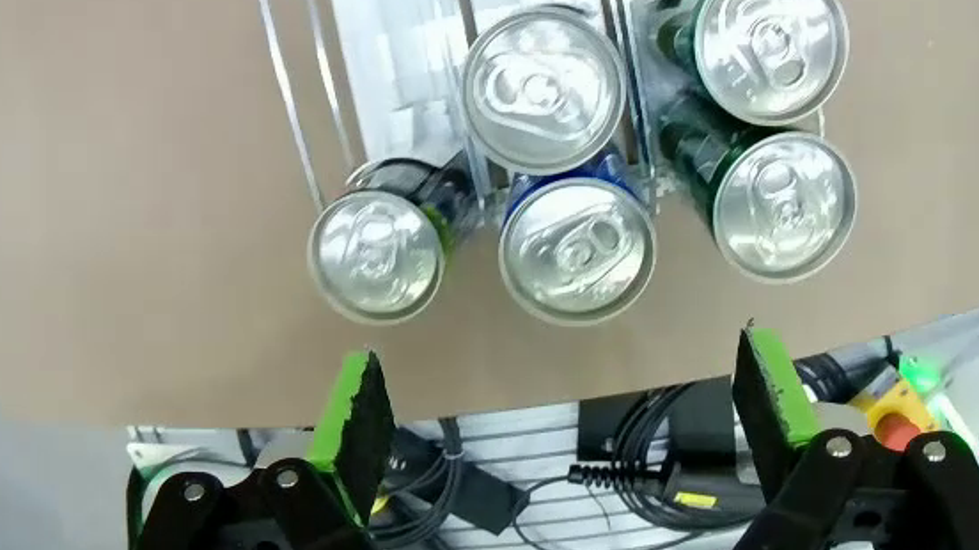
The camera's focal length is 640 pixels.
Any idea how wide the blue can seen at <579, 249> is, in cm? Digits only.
5.2

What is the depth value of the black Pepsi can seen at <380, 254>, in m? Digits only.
0.232

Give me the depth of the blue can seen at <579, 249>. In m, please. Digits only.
0.211

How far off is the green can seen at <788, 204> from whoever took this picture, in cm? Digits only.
20.3

